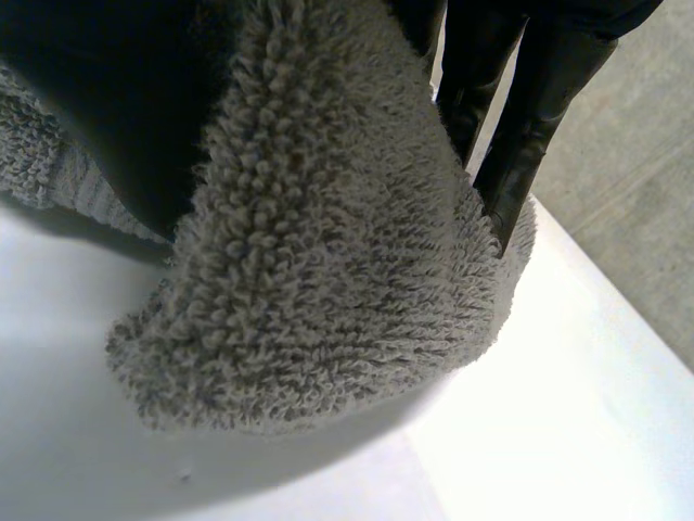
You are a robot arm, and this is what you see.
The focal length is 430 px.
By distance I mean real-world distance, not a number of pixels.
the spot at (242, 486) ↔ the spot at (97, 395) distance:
41 mm.
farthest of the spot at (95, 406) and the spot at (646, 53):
The spot at (646, 53).
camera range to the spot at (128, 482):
90 mm.
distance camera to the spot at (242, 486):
104 mm.
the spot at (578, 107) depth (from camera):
618 mm.
